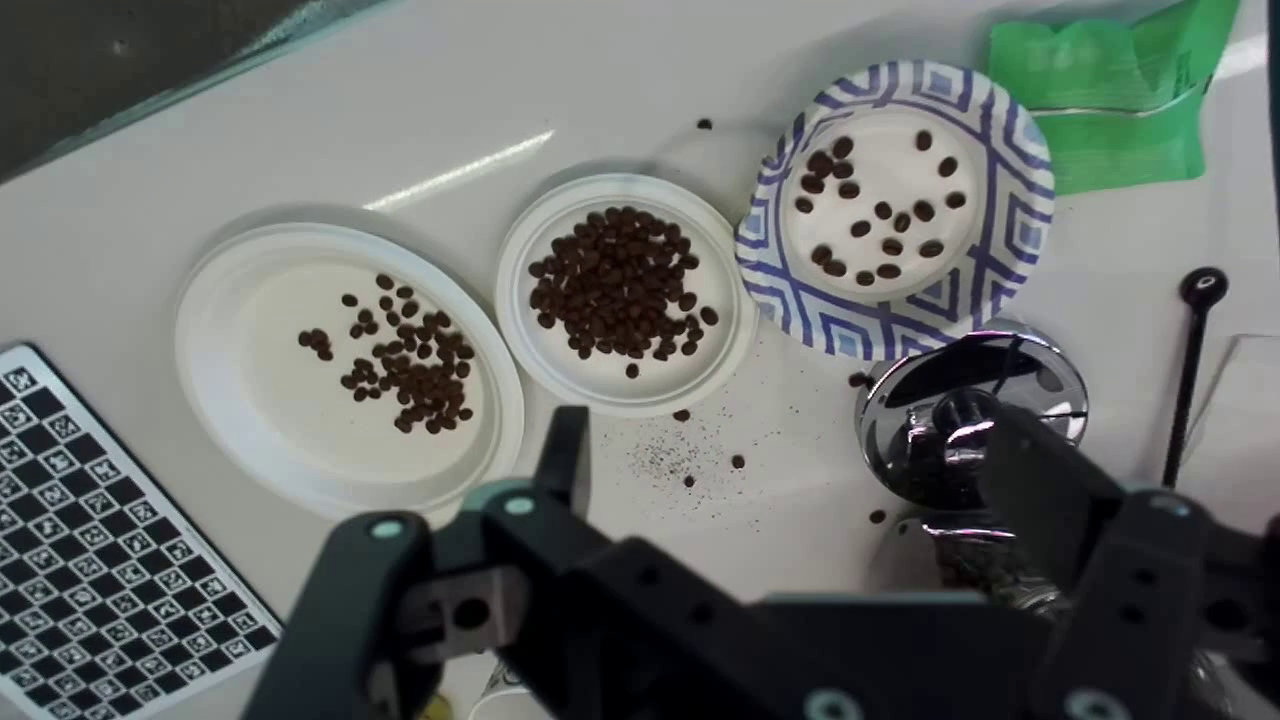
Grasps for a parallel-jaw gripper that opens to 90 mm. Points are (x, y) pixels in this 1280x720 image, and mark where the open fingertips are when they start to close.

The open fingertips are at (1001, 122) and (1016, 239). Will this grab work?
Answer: No

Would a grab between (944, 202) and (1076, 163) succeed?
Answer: Yes

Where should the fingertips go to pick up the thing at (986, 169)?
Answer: [[953, 170], [1047, 112]]

